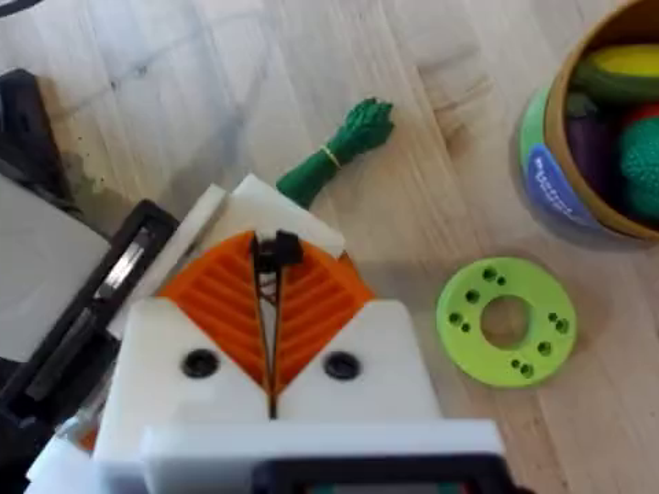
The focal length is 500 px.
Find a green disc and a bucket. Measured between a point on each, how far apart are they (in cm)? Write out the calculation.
Green disc: pixel (501, 323), depth ≈ 35.5 cm
Bucket: pixel (611, 131), depth ≈ 29.9 cm
Difference across the image ≈ 13.0 cm
Depth difference = 35.5 - 29.9 = 5.6 cm
Total distance = sqrt(difference across the image^2 + depth difference^2) = sqrt(13.0^2 + 5.6^2) = 14.2 cm
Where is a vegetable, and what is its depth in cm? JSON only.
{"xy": [335, 147], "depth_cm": 35.9}
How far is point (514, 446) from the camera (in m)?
0.35
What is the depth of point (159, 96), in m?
0.41
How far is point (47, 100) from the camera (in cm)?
41.8
